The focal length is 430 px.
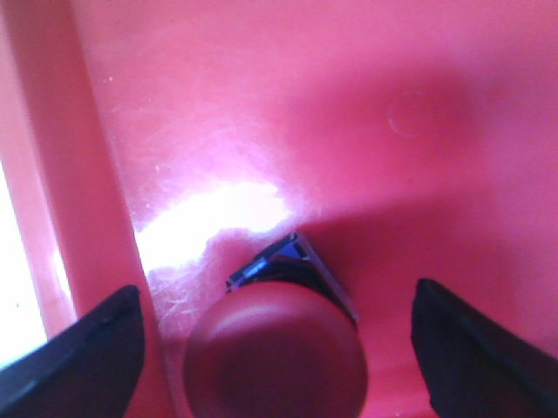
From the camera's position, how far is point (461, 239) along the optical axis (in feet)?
0.501

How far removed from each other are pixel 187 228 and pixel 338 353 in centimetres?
9.1

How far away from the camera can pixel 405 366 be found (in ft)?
0.514

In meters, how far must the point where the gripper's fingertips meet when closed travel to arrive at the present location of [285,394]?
0.034

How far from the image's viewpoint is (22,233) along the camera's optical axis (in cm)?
13.5

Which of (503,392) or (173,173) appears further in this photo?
(173,173)

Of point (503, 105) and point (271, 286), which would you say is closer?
point (271, 286)

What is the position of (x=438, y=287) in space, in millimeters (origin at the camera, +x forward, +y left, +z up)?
(109, -41, -22)

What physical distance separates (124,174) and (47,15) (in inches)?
2.34

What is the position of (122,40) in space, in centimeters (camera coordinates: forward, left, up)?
(15.9, 5.6, 5.8)

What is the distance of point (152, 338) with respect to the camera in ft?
0.523

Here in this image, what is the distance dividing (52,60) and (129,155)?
4.0 cm

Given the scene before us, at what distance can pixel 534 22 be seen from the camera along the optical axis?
147mm

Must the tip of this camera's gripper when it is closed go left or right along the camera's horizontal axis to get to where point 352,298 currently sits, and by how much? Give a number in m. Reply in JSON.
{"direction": "right", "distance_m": 0.025}

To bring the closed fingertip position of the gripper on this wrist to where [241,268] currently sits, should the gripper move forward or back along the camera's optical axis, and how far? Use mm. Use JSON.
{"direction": "forward", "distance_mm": 38}

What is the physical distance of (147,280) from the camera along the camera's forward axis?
6.39 inches

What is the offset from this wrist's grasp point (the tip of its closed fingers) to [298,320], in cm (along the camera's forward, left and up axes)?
(-3.4, -0.1, 0.8)

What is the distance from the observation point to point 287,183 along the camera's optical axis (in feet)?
0.514

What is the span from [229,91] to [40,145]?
0.065 meters

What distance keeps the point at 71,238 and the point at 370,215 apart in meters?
0.101

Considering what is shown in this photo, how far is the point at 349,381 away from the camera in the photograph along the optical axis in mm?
83

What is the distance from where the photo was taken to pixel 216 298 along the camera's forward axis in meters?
0.161

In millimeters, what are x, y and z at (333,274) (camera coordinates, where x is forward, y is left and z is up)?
(156, -21, -28)

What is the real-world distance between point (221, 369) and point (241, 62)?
10.9cm

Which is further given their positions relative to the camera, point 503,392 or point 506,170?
point 506,170
